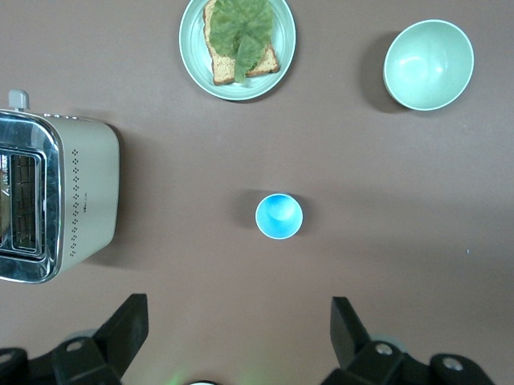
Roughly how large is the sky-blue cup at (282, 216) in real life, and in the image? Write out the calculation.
Real size ≈ 8.2 cm
Edges: (255, 216), (302, 216)
Size in pixels = 302 − 255 = 47 px
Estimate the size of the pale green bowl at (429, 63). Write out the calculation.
Real size ≈ 13.7 cm
Edges: (428, 20), (428, 110)
Size in pixels = 110 − 20 = 90 px
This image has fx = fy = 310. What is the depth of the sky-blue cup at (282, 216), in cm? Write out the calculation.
Distance from the camera = focal length × real size / size in pixels = 310 × 8.2 / 47 = 54.1 cm
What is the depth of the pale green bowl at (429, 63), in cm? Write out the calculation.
Distance from the camera = focal length × real size / size in pixels = 310 × 13.7 / 90 = 47.2 cm
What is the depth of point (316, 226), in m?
0.599
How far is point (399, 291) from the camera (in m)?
0.610
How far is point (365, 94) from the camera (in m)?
0.550
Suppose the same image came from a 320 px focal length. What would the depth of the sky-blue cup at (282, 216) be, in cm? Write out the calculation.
Distance from the camera = focal length × real size / size in pixels = 320 × 8.2 / 47 = 55.8 cm
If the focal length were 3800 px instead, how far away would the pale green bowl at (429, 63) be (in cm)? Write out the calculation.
Distance from the camera = focal length × real size / size in pixels = 3800 × 13.7 / 90 = 578.4 cm
